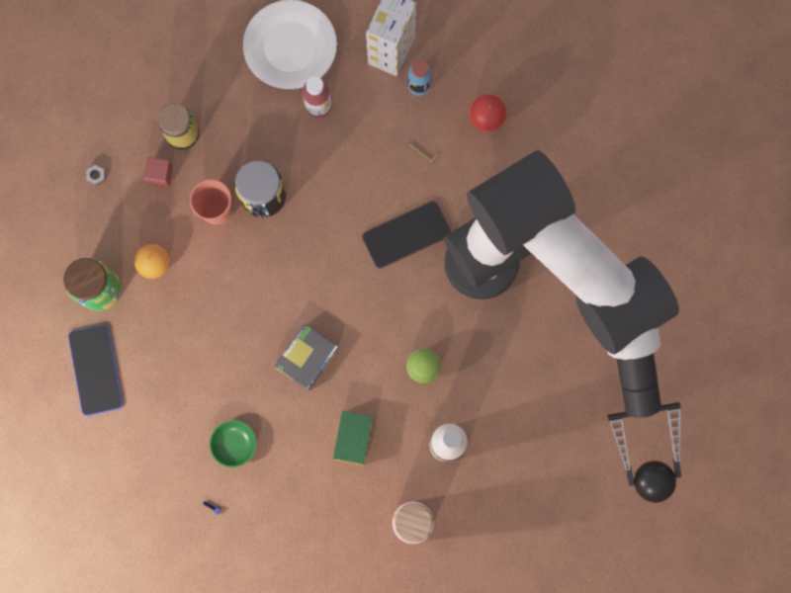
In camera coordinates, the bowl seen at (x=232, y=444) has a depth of 2.22 m.
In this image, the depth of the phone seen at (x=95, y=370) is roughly 2.24 m.
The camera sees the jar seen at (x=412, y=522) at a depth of 2.08 m.
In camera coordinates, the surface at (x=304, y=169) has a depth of 2.31 m.
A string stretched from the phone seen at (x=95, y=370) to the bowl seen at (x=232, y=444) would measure 0.29 m.
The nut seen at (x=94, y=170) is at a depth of 2.30 m.
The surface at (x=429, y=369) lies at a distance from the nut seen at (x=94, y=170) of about 0.73 m.
